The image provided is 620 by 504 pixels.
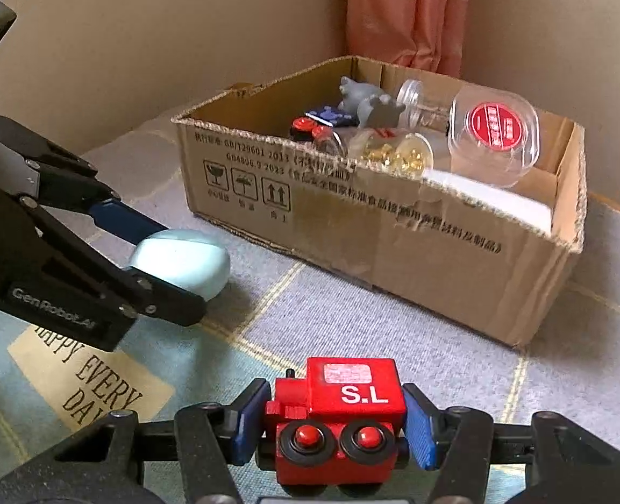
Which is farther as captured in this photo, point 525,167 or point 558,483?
point 525,167

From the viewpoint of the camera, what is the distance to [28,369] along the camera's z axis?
0.605 feet

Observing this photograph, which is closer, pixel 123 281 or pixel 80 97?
pixel 123 281

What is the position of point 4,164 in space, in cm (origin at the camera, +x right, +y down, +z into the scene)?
(-13.7, -4.4, 13.8)

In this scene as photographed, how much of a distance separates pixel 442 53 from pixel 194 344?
76.3 centimetres

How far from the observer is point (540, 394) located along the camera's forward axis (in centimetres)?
17.8

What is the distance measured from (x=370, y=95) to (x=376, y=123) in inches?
1.38

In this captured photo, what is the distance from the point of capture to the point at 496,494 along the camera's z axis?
0.140 meters

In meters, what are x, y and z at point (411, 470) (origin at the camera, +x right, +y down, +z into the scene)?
(0.042, 0.091, 0.146)

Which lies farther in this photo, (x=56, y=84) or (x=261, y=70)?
(x=261, y=70)

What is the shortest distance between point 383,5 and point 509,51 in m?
0.397

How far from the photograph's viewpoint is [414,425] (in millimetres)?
106

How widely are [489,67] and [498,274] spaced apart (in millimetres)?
917

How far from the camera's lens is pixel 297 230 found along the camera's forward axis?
0.779 ft

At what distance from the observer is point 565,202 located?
231 millimetres

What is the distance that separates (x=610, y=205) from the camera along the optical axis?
1.079 ft

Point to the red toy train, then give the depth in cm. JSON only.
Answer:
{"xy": [334, 412], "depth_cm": 11.3}

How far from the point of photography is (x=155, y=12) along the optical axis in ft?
1.375
